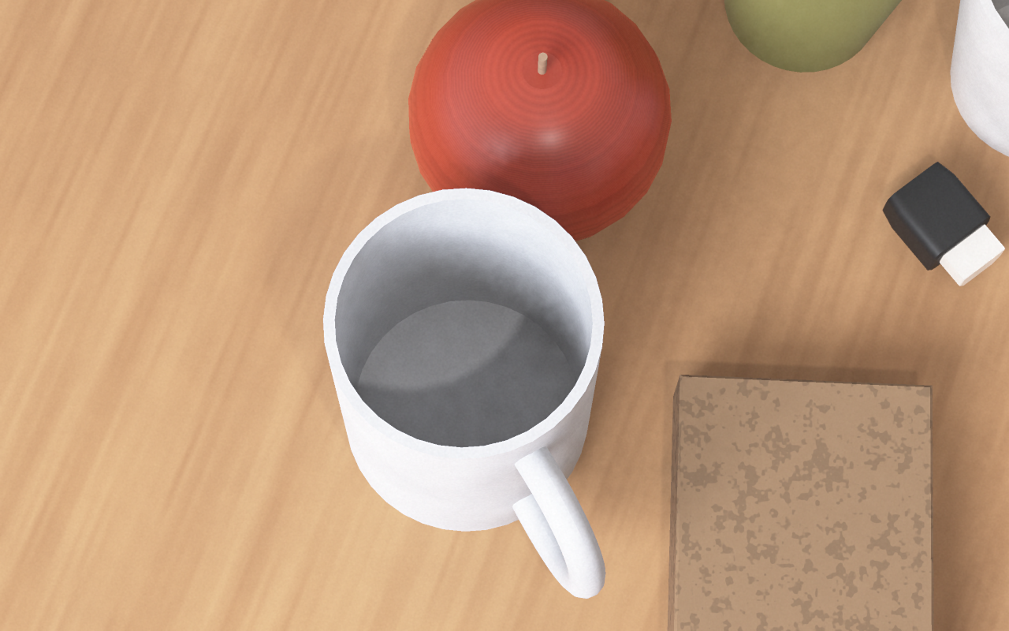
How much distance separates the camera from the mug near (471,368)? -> The mug near (471,368) sits about 0.715 m away.
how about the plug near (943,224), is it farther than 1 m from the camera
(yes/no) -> no
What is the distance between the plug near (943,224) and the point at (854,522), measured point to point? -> roughly 0.099 m
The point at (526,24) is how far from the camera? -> I'd estimate 0.675 m.
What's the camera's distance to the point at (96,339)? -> I'd say 0.720 m.
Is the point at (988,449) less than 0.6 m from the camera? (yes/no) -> no
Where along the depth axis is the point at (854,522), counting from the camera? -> 0.678 m, roughly.
